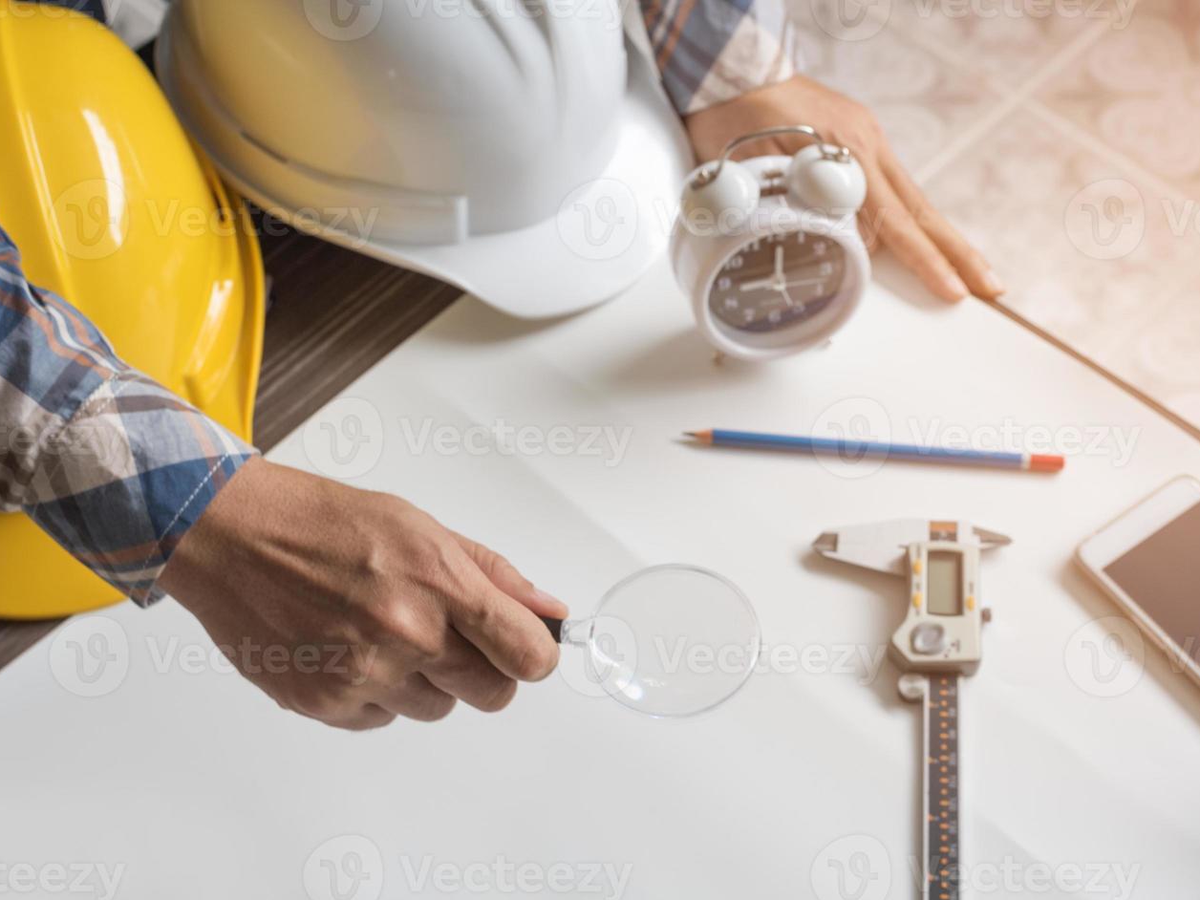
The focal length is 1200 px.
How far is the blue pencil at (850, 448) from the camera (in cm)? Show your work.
Opposite edges: (683, 436), (1065, 465)
Physical size across the view ~ 27.5 cm
Size in the image = sqrt((1065 - 683)**2 + (465 - 436)**2) = 383 px
Depth = focal length * physical size / size in the image = 1200 * 27.5 / 383 = 86.2 cm
